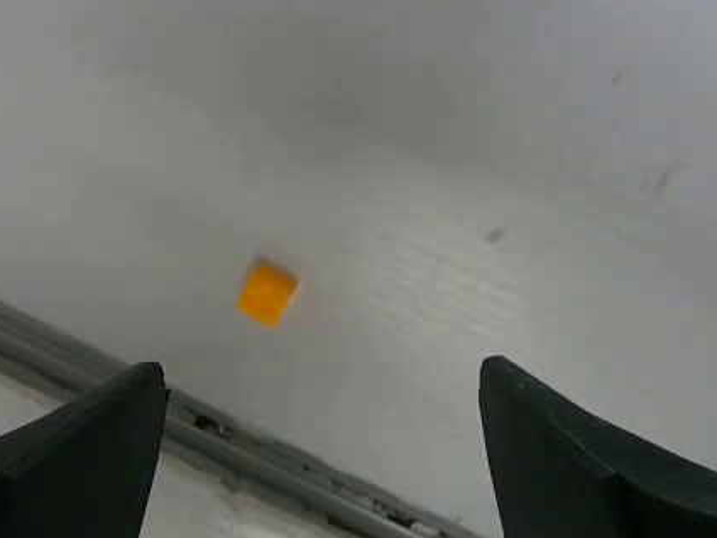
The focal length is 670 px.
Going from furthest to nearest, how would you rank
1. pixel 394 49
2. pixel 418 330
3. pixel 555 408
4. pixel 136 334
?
pixel 136 334, pixel 418 330, pixel 394 49, pixel 555 408

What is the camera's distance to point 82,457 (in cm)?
10.0

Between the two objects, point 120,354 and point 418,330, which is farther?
point 120,354

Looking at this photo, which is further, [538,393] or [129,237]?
[129,237]

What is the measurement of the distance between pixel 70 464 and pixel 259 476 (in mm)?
194

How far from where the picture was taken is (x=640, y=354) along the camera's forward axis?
230 mm

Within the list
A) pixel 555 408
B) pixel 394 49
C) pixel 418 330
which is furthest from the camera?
pixel 418 330

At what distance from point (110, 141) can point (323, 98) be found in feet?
0.26

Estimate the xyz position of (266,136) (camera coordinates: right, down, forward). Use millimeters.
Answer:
(-31, -44, 222)

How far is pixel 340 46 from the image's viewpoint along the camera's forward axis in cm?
20.7

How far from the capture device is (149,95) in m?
0.22

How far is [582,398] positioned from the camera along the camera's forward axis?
0.786ft

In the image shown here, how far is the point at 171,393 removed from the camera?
0.886 feet

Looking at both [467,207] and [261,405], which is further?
[261,405]

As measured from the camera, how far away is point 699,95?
0.642ft

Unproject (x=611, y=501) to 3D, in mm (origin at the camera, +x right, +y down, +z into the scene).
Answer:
(28, 26, 74)

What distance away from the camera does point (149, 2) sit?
0.692 ft

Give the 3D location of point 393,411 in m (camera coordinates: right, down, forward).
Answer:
(0.013, 0.055, 0.255)

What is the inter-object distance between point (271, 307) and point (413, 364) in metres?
0.06

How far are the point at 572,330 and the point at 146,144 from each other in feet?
0.52

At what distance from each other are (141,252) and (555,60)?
0.514 ft

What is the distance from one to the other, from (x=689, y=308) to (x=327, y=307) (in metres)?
0.12

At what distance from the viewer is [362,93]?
21.1cm
